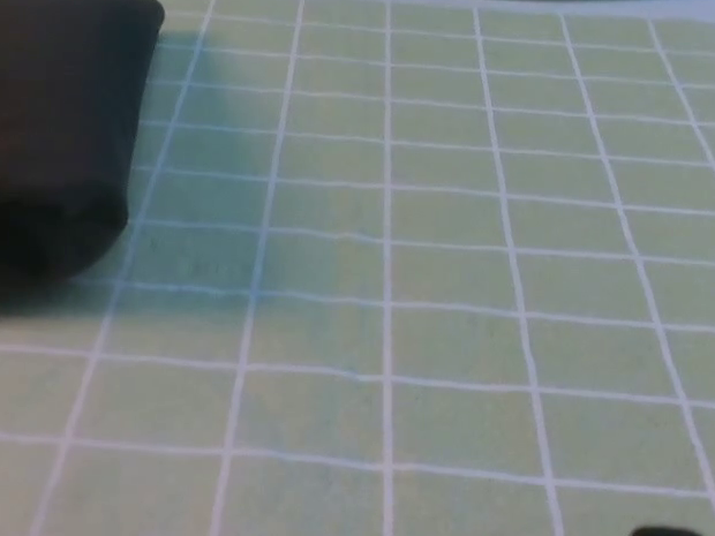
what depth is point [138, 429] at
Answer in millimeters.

301 mm.

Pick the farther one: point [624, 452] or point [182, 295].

Point [182, 295].

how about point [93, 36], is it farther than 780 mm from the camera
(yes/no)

No.

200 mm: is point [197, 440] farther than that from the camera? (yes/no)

Yes.

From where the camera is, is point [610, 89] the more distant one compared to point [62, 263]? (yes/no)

Yes.

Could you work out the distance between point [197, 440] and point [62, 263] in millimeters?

77 mm.

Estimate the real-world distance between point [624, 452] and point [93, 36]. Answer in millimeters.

258 mm.

